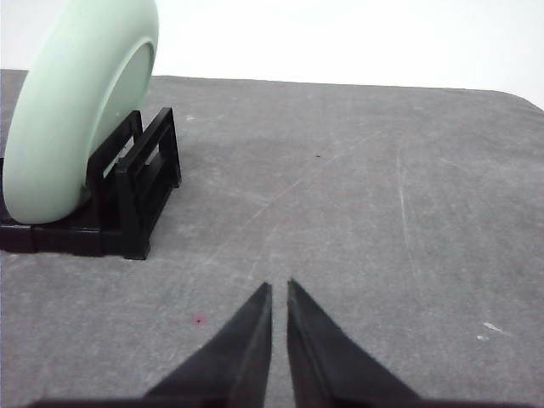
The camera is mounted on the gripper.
Farther one, the point at 111,275 or the point at 530,130? Answer in a sentence. Answer: Seen from the camera, of the point at 111,275 and the point at 530,130 the further one is the point at 530,130.
Farther one, the point at 77,333 or the point at 351,93? Answer in a sentence. Answer: Seen from the camera, of the point at 77,333 and the point at 351,93 the further one is the point at 351,93.
Farther one, the point at 204,201 or the point at 139,150? Answer in a sentence. Answer: Seen from the camera, of the point at 204,201 and the point at 139,150 the further one is the point at 204,201.
What depth would a depth sensor at the camera report for the point at 81,208? Answer in a sentence. Answer: The depth of the point at 81,208 is 11.3 inches.
